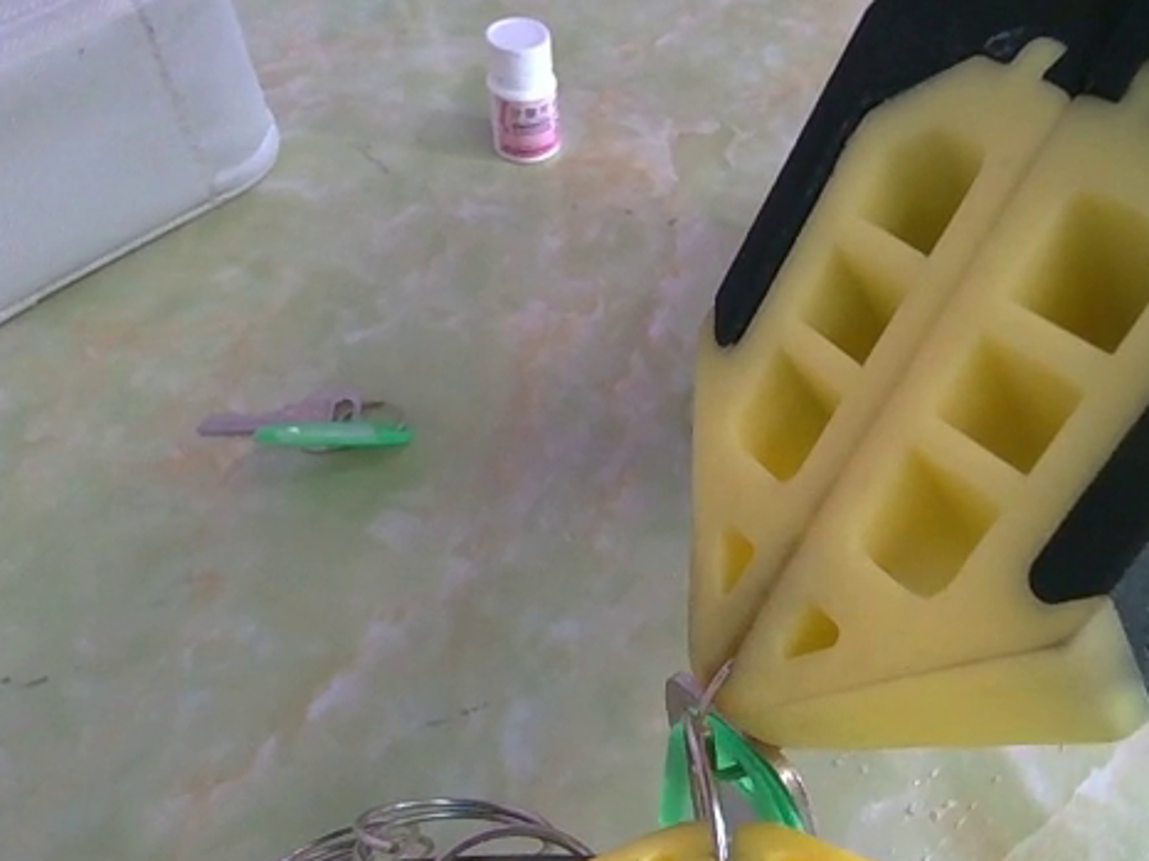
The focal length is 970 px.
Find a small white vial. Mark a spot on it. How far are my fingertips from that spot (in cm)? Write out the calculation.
Where the fingertips would meet: pixel (728, 815), depth ≈ 9.5 cm
Small white vial: pixel (523, 82), depth ≈ 39.0 cm
Ahead = object depth - fingertip depth = 39.0 - 9.5 = 29.5 cm
Right of the fingertips ≈ -7.9 cm
Down from the fingertips ≈ -20.3 cm
Total distance = sqrt(ahead^2 + right^2 + down^2) = sqrt(29.5^2 + (-7.9)^2 + (-20.3)^2) = 36.7 cm
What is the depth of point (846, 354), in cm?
9.6
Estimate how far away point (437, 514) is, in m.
0.309
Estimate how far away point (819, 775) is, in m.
0.266
